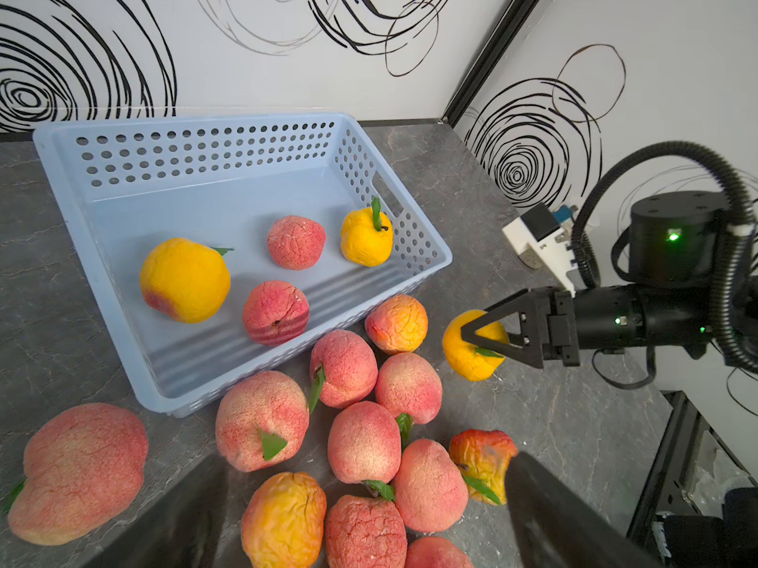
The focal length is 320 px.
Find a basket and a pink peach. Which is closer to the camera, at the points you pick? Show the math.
Basket: pixel (148, 180), depth ≈ 34.8 cm
Pink peach: pixel (364, 440), depth ≈ 26.1 cm
Depths: 26.1 < 34.8
Answer: pink peach
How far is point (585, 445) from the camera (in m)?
0.45
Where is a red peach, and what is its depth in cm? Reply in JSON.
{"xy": [262, 405], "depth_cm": 24.4}
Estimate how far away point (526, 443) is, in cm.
41.2
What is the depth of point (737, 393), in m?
0.56
